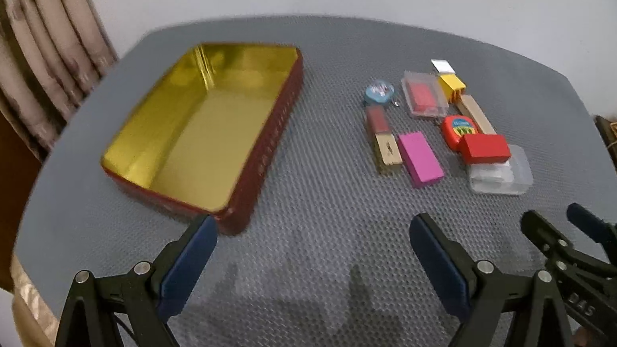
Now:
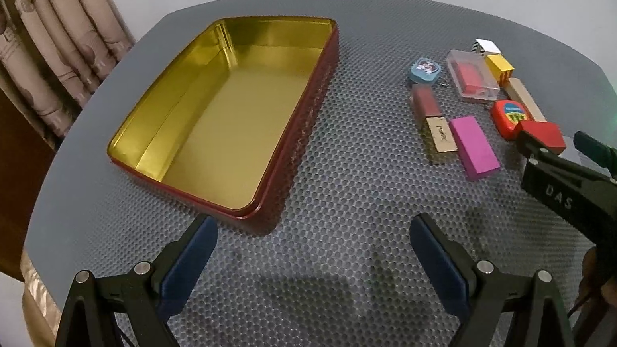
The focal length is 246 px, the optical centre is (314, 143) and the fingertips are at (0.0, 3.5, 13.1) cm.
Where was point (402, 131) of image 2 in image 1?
[356, 146]
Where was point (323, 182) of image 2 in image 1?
[286, 191]
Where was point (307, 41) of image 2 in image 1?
[275, 67]
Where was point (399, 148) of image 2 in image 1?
[352, 161]
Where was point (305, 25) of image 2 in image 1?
[274, 52]
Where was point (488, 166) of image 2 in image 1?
[432, 175]
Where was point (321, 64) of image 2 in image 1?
[286, 88]
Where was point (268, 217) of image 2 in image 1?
[239, 218]
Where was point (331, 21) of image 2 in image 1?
[296, 49]
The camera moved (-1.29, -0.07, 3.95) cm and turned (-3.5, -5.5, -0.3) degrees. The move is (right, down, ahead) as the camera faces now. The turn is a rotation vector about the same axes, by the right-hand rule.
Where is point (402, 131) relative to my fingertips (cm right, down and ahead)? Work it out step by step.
Match in image 1: (356, 146)
Lens distortion: too large to triangulate
Estimated depth ~ 23.0 cm
Right of the camera ~ 8.7 cm
Down from the camera ~ -1.2 cm
Offset = (right, down, depth) - fingertips = (8.7, -1.2, 23.0) - (0.0, 3.5, 13.1) = (8.7, -4.7, 9.9) cm
Would closing now pinch that exact spot? no
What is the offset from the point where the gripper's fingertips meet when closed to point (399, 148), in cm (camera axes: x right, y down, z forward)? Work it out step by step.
Match in image 1: (352, 161)
Lens distortion: too large to triangulate
Estimated depth ~ 22.2 cm
Right of the camera ~ 8.0 cm
Down from the camera ~ 0.4 cm
Offset = (right, down, depth) - fingertips = (8.0, 0.4, 22.2) - (0.0, 3.5, 13.1) = (8.0, -3.1, 9.1) cm
Would closing now pinch that exact spot? no
